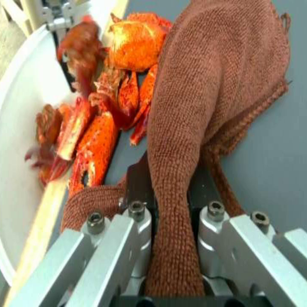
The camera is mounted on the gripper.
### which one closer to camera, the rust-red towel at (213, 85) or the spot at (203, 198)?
It looks like the spot at (203, 198) is nearer.

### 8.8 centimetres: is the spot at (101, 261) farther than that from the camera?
no

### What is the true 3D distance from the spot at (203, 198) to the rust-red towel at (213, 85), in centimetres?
Approximately 5.0 centimetres.

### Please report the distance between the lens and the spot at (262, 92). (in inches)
Estimated at 6.3 inches.

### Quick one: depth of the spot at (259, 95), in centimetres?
Its depth is about 15.9 centimetres.

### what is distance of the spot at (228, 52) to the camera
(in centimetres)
About 13.0 centimetres.

